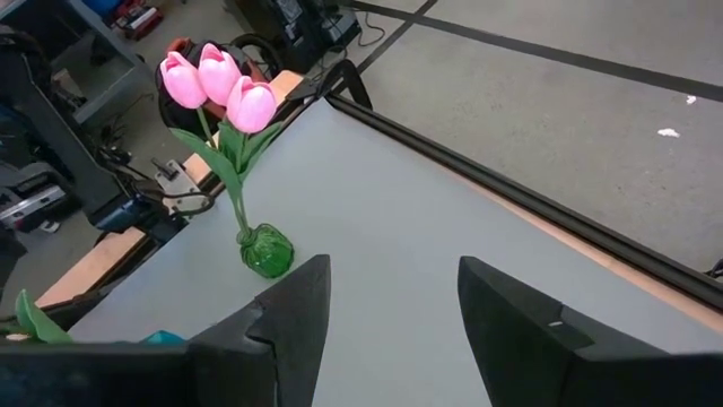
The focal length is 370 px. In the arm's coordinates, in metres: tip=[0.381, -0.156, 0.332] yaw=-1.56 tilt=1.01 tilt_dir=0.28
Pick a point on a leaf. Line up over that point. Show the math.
Leaf: at (34, 320)
Going straight down, the gripper lands at: (504, 396)
Offset right in the image ≈ -0.294 m
Offset up in the image ≈ 0.031 m
Image right, in the arm's axes = (cos(yaw), sin(yaw)) = (cos(-1.56), sin(-1.56)) = (0.011, -1.000)
Image up, in the arm's axes = (-sin(yaw), cos(yaw)) = (1.000, 0.011)
Move = offset right × image right + offset up × image up = -0.294 × (0.011, -1.000) + 0.031 × (1.000, 0.011) = (0.028, 0.294) m
New position = tip + move = (0.381, -0.156) + (0.028, 0.294) = (0.409, 0.138) m
Distance to move = √(0.028² + 0.294²) = 0.295 m
Lined up before moving (within 0.02 m)? 0.295 ≥ 0.02, so no
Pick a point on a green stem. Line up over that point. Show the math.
Green stem: at (199, 109)
Going straight down, the gripper lands at: (504, 396)
Offset right in the image ≈ -0.189 m
Offset up in the image ≈ 0.203 m
Image right, in the arm's axes = (cos(yaw), sin(yaw)) = (cos(-1.56), sin(-1.56)) = (0.011, -1.000)
Image up, in the arm's axes = (-sin(yaw), cos(yaw)) = (1.000, 0.011)
Move = offset right × image right + offset up × image up = -0.189 × (0.011, -1.000) + 0.203 × (1.000, 0.011) = (0.201, 0.191) m
New position = tip + move = (0.381, -0.156) + (0.201, 0.191) = (0.582, 0.035) m
Distance to move = √(0.201² + 0.191²) = 0.277 m
Lined up before moving (within 0.02 m)? 0.277 ≥ 0.02, so no
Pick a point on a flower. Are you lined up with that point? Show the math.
Flower: at (219, 74)
Going straight down, the gripper lands at: (504, 396)
Offset right in the image ≈ -0.146 m
Offset up in the image ≈ 0.201 m
Image right, in the arm's axes = (cos(yaw), sin(yaw)) = (cos(-1.56), sin(-1.56)) = (0.011, -1.000)
Image up, in the arm's axes = (-sin(yaw), cos(yaw)) = (1.000, 0.011)
Move = offset right × image right + offset up × image up = -0.146 × (0.011, -1.000) + 0.201 × (1.000, 0.011) = (0.199, 0.148) m
New position = tip + move = (0.381, -0.156) + (0.199, 0.148) = (0.580, -0.008) m
Distance to move = √(0.199² + 0.148²) = 0.248 m
Lined up (within 0.02 m)? 0.248 ≥ 0.02, so no
